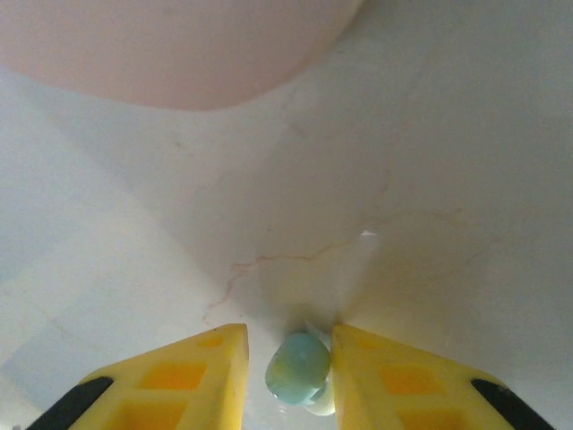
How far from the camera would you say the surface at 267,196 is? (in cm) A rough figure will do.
7 cm.
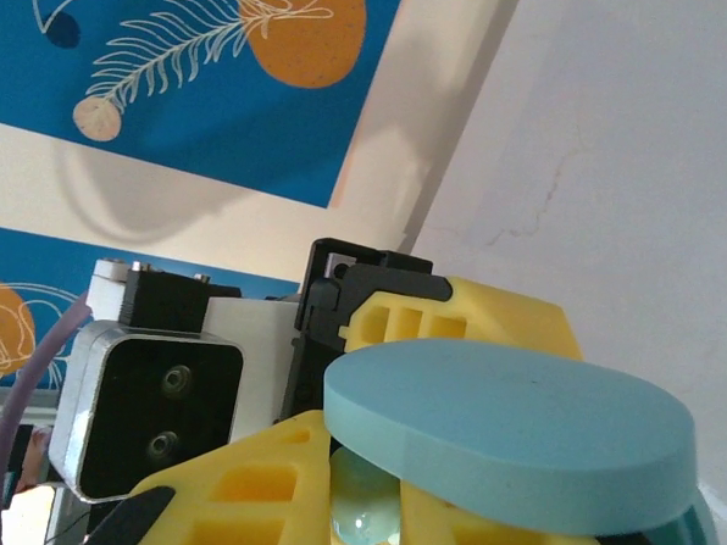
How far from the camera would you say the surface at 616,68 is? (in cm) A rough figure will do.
45 cm.
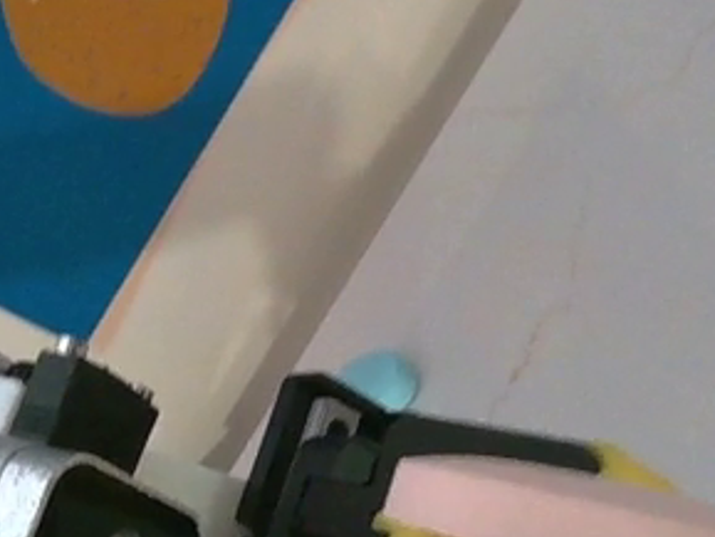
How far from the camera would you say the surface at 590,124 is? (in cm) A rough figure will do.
63 cm.
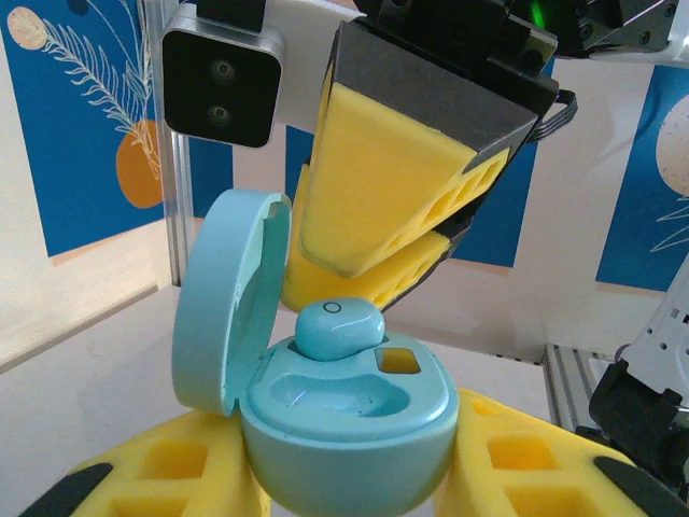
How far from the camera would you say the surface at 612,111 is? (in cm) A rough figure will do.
59 cm.
